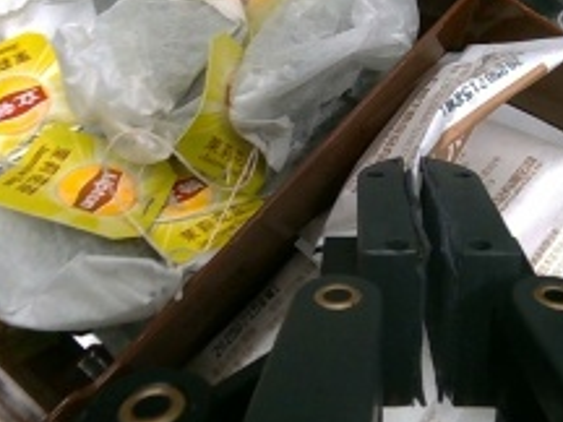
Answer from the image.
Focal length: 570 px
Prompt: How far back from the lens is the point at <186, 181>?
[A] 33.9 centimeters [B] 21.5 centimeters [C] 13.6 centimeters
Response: [C]

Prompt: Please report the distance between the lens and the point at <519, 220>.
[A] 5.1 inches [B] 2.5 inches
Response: [A]

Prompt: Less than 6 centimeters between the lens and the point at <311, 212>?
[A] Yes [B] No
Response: [B]

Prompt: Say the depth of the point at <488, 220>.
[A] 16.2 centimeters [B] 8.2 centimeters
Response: [B]

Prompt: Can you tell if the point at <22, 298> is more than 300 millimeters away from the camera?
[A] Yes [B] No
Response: [B]

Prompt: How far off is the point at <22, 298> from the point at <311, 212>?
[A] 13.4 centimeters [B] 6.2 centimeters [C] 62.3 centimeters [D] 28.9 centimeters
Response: [B]

